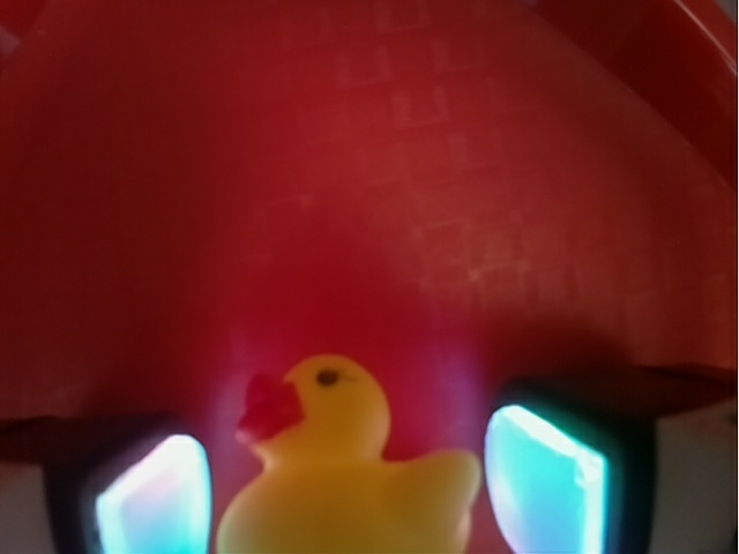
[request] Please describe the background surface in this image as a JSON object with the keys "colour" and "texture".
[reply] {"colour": "red", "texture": "woven-style pattern"}
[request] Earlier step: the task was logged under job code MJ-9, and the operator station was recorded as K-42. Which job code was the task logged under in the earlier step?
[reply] Job code MJ-9.
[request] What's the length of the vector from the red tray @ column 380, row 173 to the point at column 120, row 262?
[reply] 0.052 m.
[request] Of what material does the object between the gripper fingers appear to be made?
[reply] It appears to be made of smooth rubber or soft plastic.
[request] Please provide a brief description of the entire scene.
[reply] A yellow toy duck with a red beak is positioned between two dark gripper fingers whose inner faces glow pale blue. Behind it is a red, patterned surface with a raised edge visible towards the upper right.
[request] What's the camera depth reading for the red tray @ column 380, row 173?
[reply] 0.072 m.
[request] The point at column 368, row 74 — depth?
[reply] 0.071 m.
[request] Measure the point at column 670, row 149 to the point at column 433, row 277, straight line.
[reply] 0.055 m.
